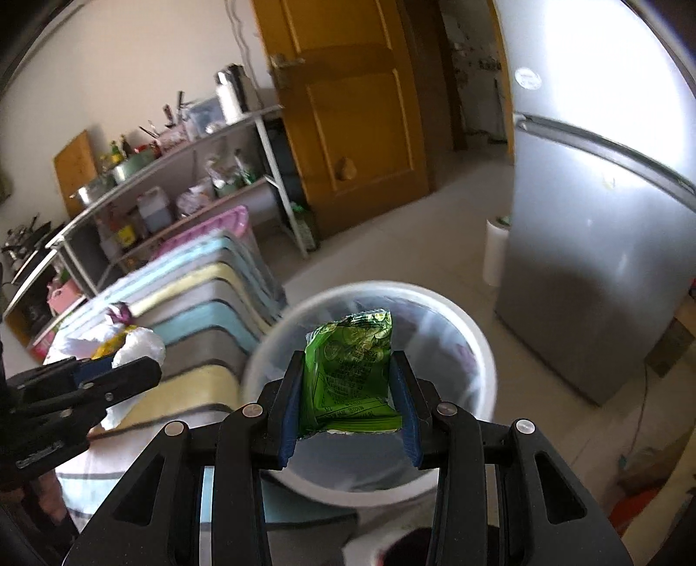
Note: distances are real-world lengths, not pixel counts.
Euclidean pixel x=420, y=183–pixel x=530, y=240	1093 millimetres
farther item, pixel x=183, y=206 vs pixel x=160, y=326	pixel x=183, y=206
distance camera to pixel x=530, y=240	512 millimetres
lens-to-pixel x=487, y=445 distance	63 millimetres
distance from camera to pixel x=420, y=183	1469 millimetres
